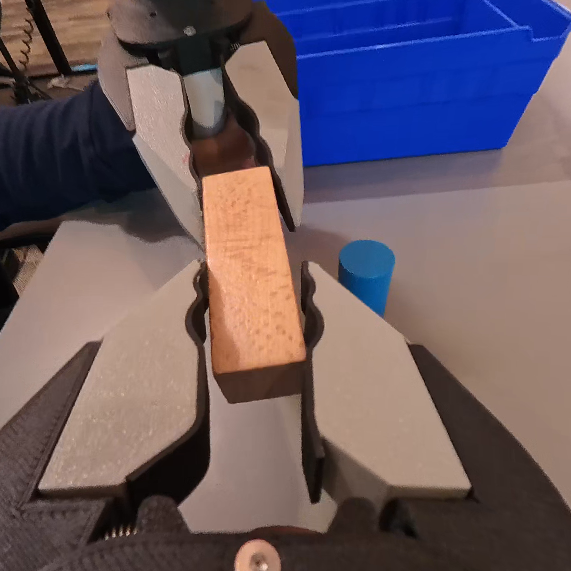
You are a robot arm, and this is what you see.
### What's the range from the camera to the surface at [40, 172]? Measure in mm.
334

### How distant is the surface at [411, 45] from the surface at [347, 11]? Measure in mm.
207

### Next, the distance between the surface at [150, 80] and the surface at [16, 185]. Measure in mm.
244

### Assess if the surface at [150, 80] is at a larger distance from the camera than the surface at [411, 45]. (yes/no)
no

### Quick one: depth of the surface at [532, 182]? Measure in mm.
345

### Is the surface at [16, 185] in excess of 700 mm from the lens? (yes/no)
no

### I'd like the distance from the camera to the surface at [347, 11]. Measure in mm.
452

